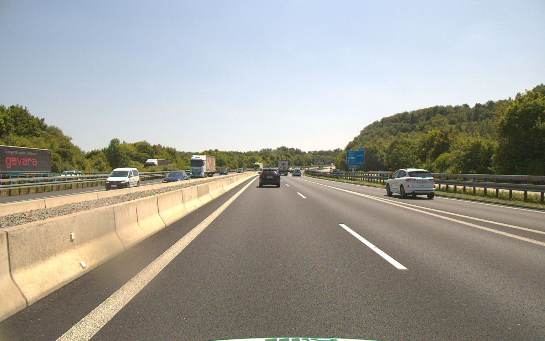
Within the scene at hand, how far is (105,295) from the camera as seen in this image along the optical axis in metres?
5.63

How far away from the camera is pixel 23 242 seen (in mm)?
5309

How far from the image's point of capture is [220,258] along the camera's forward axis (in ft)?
26.2

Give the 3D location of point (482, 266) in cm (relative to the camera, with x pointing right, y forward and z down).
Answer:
(334, 743, 153)

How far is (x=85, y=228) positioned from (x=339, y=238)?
567 centimetres

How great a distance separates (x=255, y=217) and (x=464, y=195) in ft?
55.6

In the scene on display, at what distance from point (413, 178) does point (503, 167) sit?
120 feet

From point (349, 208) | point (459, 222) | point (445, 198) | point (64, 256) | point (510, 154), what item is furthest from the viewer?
point (510, 154)

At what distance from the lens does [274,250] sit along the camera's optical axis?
8.75 m

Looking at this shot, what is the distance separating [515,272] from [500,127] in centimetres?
5296

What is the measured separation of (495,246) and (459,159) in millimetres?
64650

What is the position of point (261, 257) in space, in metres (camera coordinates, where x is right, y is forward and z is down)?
(-0.29, 8.17, 1.52)

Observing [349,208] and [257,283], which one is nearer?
[257,283]

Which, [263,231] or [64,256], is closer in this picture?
[64,256]

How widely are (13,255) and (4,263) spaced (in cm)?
19

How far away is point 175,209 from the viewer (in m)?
14.0

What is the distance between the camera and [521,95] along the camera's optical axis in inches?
2088

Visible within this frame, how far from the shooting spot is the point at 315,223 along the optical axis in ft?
43.8

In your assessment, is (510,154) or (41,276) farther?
(510,154)

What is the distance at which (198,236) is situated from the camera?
10.7m

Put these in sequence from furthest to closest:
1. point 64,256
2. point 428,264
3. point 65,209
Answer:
point 65,209 > point 428,264 > point 64,256

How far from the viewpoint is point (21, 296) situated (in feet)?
16.4

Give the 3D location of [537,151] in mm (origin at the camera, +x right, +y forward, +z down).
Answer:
(28257, 49718, -1633)
